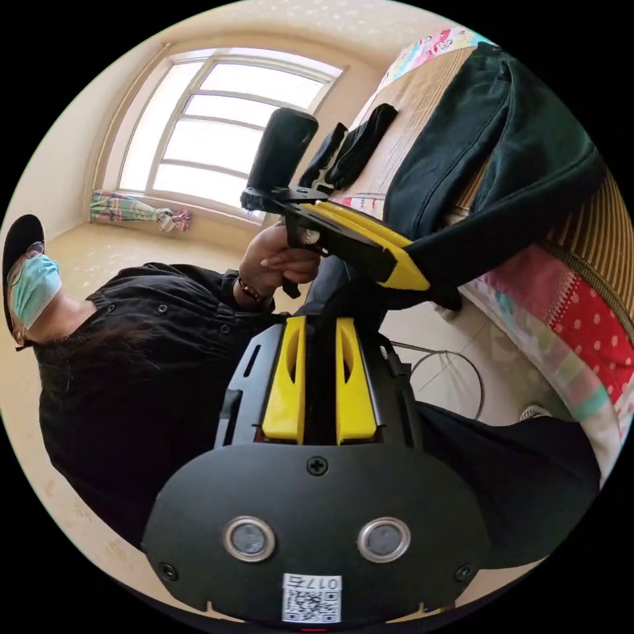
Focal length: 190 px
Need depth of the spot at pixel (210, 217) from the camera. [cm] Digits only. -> 136.3
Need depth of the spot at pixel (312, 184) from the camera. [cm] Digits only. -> 68.9
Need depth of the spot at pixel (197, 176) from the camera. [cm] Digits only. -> 120.9
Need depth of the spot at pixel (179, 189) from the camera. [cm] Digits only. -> 123.4
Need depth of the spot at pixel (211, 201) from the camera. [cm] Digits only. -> 138.2
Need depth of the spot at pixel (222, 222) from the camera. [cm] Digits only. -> 141.6
